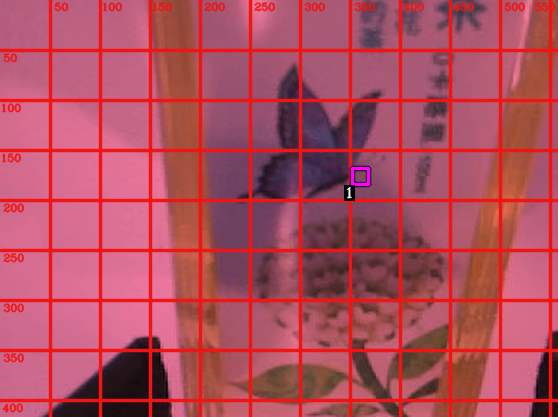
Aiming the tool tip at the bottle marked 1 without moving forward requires 0.2 centimetres to the right and 3.6 centimetres up.
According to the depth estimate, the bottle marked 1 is 9.9 centimetres from the camera.
